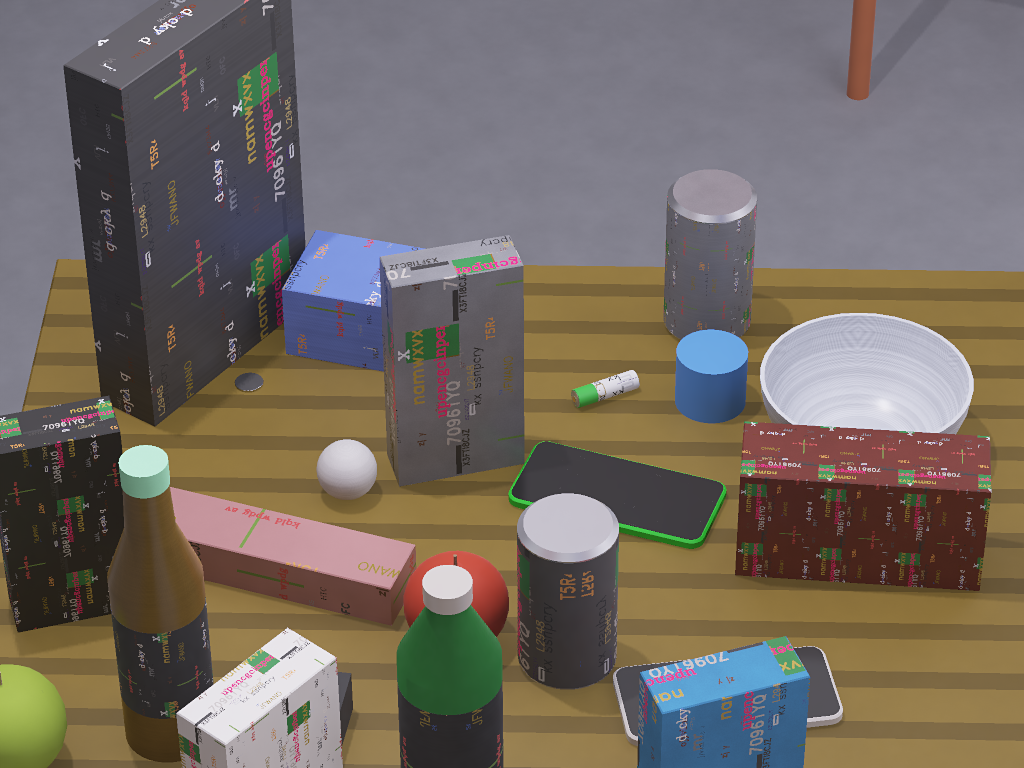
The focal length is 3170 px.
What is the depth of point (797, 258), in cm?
368.7
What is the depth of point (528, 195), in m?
3.787
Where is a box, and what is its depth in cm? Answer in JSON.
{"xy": [863, 506], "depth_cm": 213.4}
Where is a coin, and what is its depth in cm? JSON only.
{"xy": [248, 382], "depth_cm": 234.9}
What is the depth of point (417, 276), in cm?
215.5
